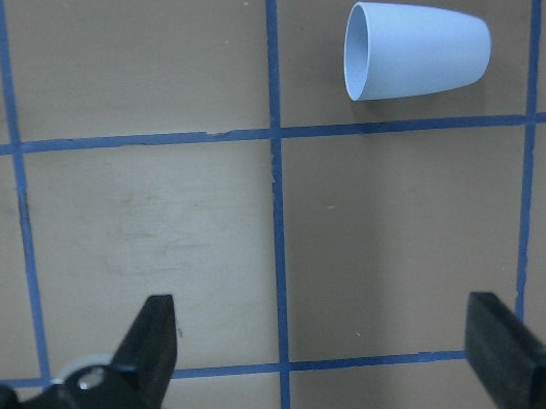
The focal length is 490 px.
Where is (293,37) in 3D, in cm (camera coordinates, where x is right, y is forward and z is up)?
(1.9, 42.8, 14.9)

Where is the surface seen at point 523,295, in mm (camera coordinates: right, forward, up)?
(251, 485, -91)

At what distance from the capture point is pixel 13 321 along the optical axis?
0.485 m

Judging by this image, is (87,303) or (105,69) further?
(87,303)

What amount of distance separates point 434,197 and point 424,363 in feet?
0.572

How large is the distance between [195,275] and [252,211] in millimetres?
85

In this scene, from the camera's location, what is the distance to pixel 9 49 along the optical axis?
16.86 inches

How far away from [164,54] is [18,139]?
0.156 meters

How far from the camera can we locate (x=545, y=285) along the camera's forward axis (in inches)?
19.01

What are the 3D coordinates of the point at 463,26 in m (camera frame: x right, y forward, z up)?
(0.150, 0.375, 0.141)

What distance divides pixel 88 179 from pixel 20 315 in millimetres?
155

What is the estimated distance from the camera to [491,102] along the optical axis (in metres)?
0.442

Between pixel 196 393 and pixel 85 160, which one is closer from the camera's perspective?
pixel 85 160

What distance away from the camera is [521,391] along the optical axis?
0.359 feet

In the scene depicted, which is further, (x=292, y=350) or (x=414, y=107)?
(x=292, y=350)

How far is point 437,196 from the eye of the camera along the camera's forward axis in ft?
1.514

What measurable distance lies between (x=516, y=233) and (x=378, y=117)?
179mm

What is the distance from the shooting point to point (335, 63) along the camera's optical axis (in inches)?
17.07

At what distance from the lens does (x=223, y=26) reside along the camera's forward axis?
0.425m

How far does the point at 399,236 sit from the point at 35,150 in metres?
0.350

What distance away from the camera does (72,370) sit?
19.43 inches
